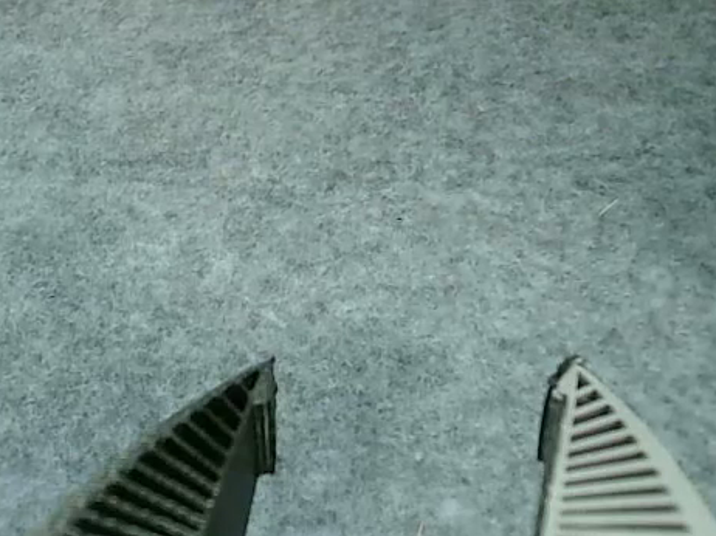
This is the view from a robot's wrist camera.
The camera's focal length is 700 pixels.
How much is the distance from the surface at (451, 68) to the surface at (581, 146)? Reply in plain English.
The distance from the surface at (451, 68) to the surface at (581, 146) is 4.7 cm.
Compute the depth of the surface at (127, 305) in camera coordinates. Reply in plain English.
The estimated depth of the surface at (127, 305) from the camera is 19.3 cm.
Depth-wise, which is further back, the surface at (188, 194) or the surface at (98, 16)? Reply in plain English.
When the surface at (188, 194) and the surface at (98, 16) are compared by camera distance, the farther is the surface at (98, 16).
Say the depth of the surface at (581, 146). Reply in plain English.
In camera coordinates, the surface at (581, 146) has a depth of 19.8 cm.
How far into the scene is the surface at (451, 68), counting from the camera? Reply in plain English.
The distance between the lens and the surface at (451, 68) is 21.6 cm.
